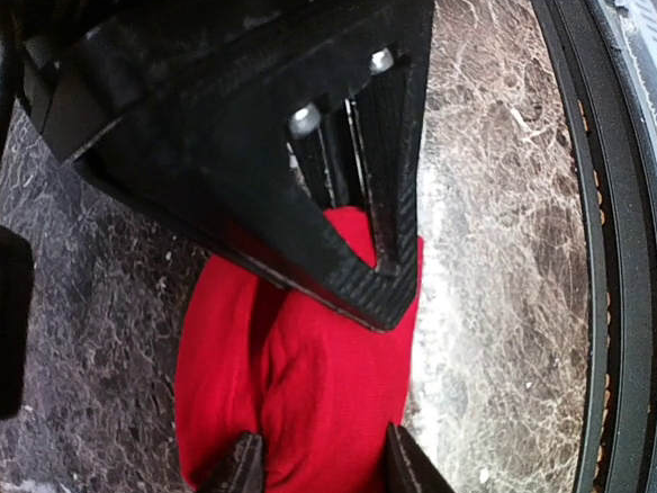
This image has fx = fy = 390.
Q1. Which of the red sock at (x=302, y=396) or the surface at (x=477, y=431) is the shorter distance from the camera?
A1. red sock at (x=302, y=396)

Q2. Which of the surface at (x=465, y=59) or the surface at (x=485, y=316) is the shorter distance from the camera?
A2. surface at (x=485, y=316)

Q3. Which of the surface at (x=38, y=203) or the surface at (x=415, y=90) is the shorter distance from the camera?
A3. surface at (x=415, y=90)

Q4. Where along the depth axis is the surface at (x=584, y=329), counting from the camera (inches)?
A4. 4.7

